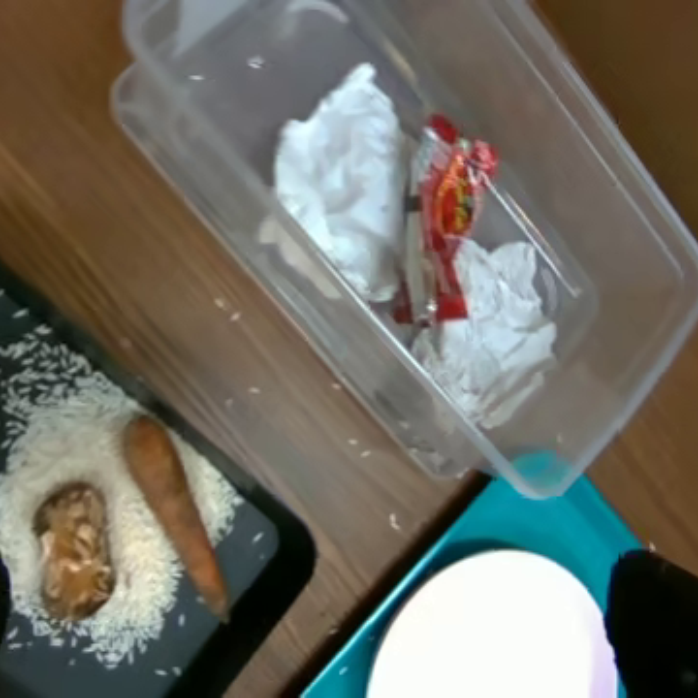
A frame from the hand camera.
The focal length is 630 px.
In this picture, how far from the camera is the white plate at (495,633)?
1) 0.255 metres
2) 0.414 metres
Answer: 2
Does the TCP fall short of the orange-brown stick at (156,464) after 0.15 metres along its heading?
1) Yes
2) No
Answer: 1
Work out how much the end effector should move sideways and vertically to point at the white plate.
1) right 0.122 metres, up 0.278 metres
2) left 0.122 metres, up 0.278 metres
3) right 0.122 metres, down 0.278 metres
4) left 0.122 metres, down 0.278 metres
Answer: 3
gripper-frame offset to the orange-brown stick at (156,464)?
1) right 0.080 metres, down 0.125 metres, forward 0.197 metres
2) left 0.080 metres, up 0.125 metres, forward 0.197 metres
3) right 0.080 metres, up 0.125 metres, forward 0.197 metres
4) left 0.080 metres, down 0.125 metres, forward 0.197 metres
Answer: 4
